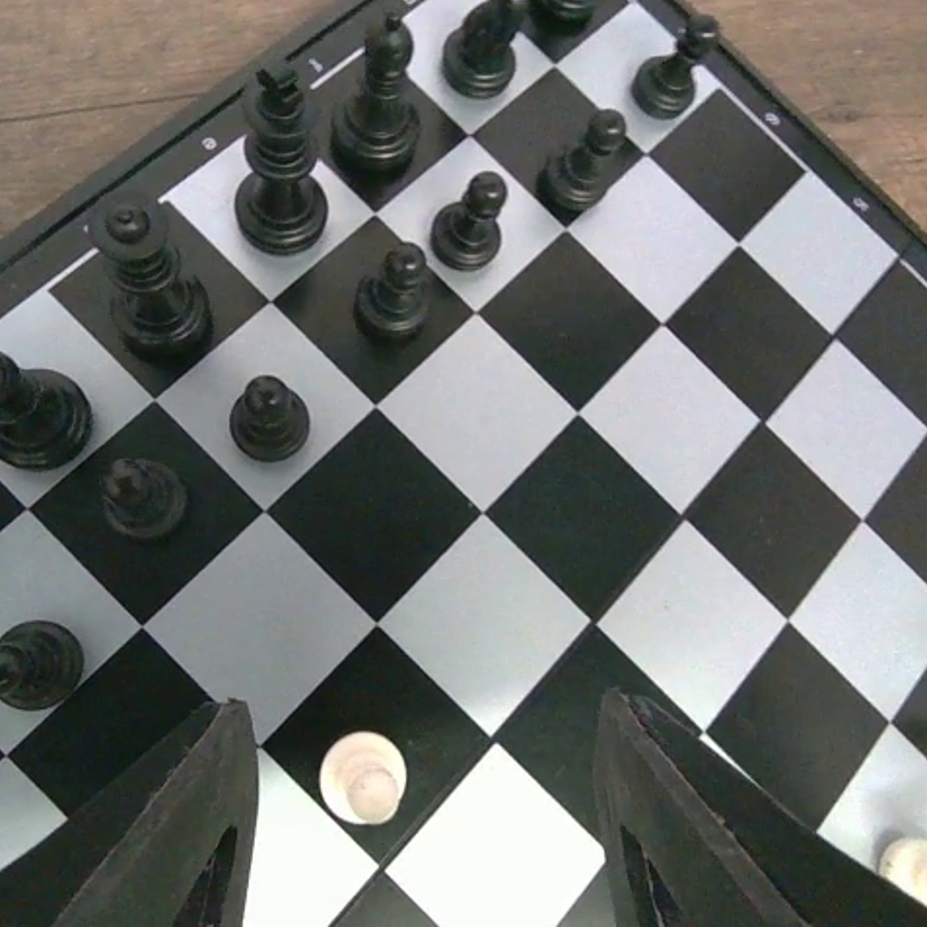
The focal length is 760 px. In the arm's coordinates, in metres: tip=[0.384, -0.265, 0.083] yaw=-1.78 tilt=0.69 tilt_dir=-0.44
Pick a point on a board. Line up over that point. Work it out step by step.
Board: at (694, 455)
Spot straight below the gripper: (376, 712)
Offset right in the image ≈ 0.070 m
Offset up in the image ≈ 0.054 m
Image right, in the arm's axes = (cos(yaw), sin(yaw)) = (cos(-1.78), sin(-1.78)) = (-0.208, -0.978)
Image up, in the arm's axes = (-sin(yaw), cos(yaw)) = (0.978, -0.208)
Move = offset right × image right + offset up × image up = 0.070 × (-0.208, -0.978) + 0.054 × (0.978, -0.208) = (0.038, -0.080) m
Goal = tip + move = (0.384, -0.265) + (0.038, -0.080) = (0.422, -0.345) m
Length of the move = √(0.038² + (-0.080)²) = 0.089 m
Lined up before moving (within 0.02 m)? 0.089 ≥ 0.02, so no
